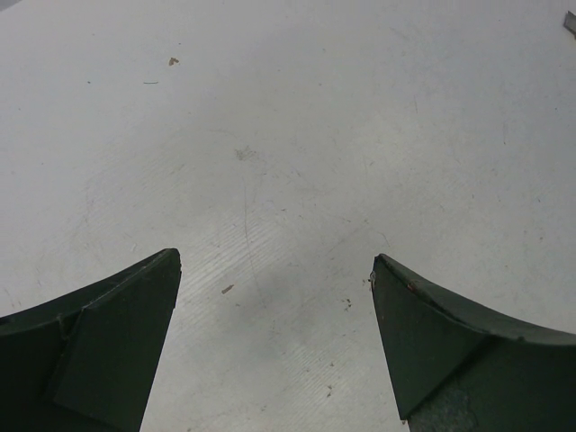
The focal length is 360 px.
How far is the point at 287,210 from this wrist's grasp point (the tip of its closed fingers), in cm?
19.2

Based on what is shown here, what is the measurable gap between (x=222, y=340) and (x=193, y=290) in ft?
0.171

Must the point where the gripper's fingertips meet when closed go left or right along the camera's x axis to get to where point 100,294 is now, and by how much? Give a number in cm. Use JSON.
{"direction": "left", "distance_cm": 4.5}

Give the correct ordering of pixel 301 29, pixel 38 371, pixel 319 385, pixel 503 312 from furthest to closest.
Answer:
pixel 301 29 → pixel 503 312 → pixel 319 385 → pixel 38 371

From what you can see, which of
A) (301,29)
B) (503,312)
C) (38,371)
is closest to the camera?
(38,371)

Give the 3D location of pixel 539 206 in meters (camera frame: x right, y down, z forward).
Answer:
(0.262, -0.014, 0.362)

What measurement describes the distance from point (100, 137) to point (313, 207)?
0.215 metres

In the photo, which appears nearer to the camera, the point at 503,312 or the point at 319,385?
the point at 319,385

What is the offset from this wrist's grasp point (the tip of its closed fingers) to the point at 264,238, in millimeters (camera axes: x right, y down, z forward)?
(-16, 1, 184)

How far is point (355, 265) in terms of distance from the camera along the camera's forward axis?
33.7 cm

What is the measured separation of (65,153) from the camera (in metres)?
0.331

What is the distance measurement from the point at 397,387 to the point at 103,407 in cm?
8.6

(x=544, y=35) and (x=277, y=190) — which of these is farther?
(x=544, y=35)

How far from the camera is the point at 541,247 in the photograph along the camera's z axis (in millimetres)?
355

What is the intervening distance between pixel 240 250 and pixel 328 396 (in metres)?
0.154

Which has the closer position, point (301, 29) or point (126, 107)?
point (126, 107)

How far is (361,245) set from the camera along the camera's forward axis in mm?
340

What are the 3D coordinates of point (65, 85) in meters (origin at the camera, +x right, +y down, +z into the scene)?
(-0.215, -0.130, 0.340)

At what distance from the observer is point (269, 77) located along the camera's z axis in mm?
359

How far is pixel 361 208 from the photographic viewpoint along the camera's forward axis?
34.6 centimetres

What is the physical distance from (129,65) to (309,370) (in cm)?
34.1

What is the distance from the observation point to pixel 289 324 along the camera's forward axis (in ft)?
1.062

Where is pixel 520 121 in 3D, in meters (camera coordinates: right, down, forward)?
(0.251, -0.105, 0.375)

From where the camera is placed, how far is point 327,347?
0.323 meters

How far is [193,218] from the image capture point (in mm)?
331

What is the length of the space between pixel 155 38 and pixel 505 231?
0.405m

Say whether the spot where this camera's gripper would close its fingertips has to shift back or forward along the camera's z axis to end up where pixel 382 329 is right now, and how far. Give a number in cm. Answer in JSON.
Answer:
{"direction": "back", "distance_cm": 2.0}
